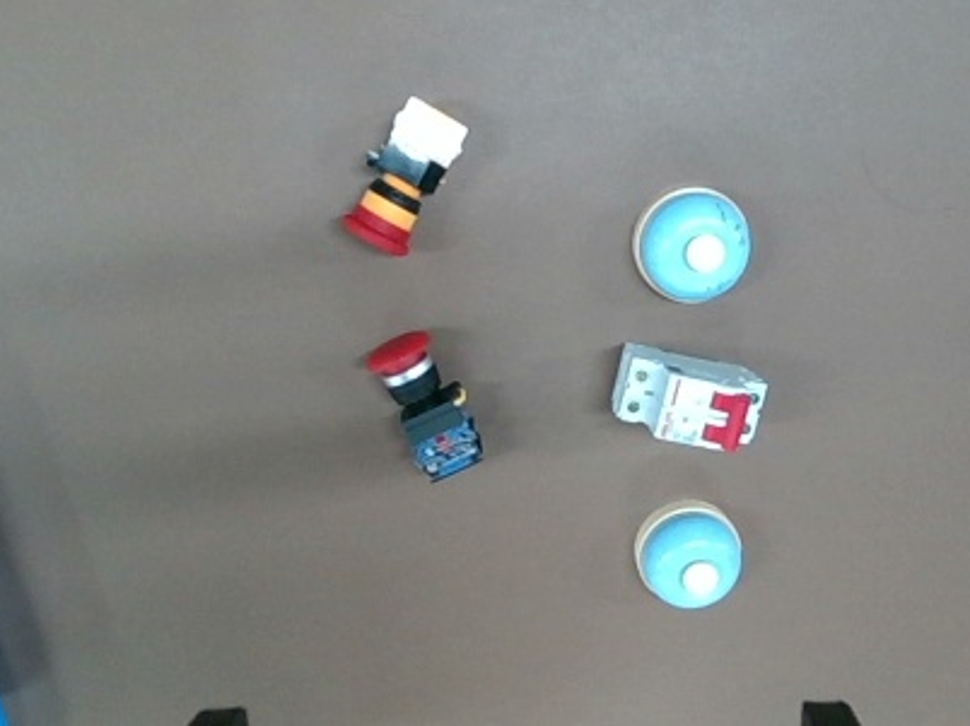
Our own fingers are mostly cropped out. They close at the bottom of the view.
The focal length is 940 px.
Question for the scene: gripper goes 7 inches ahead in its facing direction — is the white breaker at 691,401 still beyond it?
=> yes
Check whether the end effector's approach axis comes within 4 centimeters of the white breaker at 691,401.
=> no
